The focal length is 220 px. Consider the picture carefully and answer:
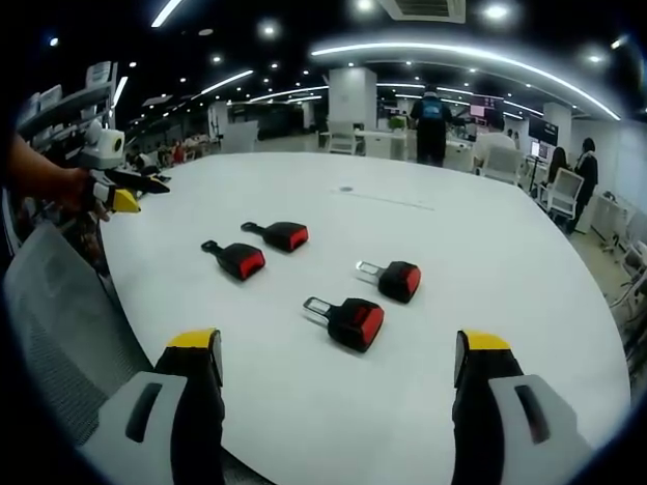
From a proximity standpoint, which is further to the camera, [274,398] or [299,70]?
[299,70]

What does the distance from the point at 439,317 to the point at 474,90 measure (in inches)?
228.90

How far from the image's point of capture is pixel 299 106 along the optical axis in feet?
16.31

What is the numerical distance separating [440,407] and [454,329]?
10.4cm

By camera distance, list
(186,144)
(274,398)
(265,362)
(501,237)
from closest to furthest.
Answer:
(274,398)
(265,362)
(501,237)
(186,144)

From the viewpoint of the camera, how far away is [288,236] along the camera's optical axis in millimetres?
356

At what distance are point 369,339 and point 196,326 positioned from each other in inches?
7.99

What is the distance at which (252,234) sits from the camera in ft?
1.40

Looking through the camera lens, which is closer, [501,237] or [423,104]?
[501,237]

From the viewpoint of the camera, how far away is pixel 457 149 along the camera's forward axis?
2.26 metres

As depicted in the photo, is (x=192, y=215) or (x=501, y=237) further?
(x=192, y=215)

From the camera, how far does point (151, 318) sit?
0.731ft

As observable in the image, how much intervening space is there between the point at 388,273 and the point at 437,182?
0.69m

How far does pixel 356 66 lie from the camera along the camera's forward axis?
3.69m

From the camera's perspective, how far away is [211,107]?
176.74 inches

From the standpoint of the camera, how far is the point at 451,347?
7.45 inches

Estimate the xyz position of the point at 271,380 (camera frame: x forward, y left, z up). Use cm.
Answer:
(17.3, 5.0, -13.0)

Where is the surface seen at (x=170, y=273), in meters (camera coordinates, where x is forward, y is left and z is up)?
(0.314, 0.268, -0.054)

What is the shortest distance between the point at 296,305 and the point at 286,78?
6.02 meters

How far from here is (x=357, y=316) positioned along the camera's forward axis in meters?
0.21

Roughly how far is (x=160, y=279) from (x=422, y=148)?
270.4 cm

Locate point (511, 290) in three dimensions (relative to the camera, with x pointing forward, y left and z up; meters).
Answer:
(0.247, -0.297, -0.078)

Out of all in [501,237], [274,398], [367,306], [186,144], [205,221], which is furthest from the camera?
[186,144]
